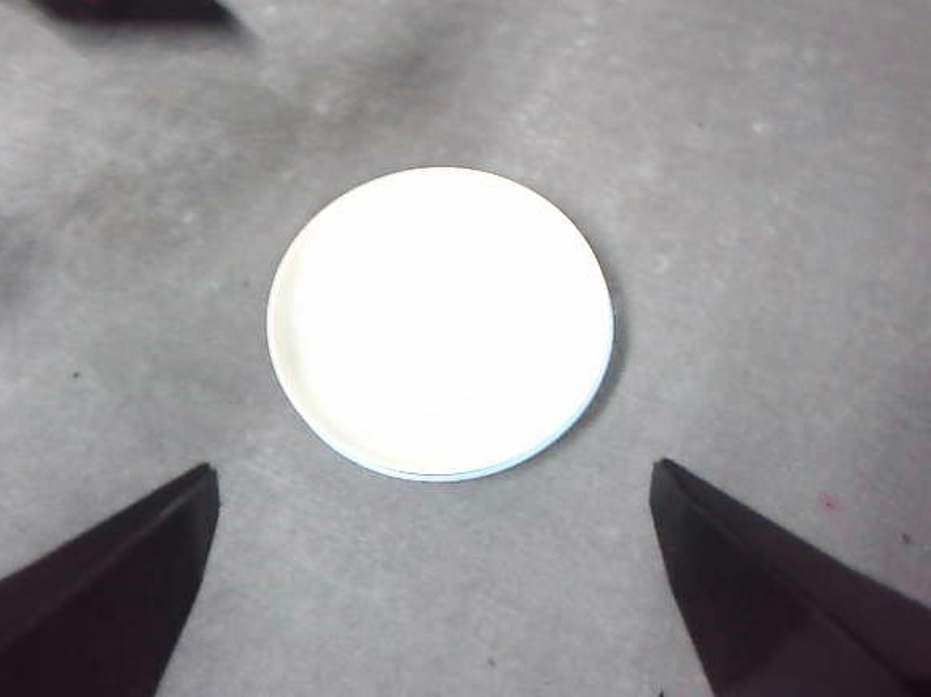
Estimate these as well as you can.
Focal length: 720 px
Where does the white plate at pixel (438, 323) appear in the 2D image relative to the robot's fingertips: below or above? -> Above
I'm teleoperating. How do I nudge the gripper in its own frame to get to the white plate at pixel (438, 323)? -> Right: 0.002 metres, then down: 0.098 metres, then forward: 0.316 metres
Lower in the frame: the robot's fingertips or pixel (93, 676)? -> Pixel (93, 676)
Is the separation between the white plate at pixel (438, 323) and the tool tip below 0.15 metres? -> No
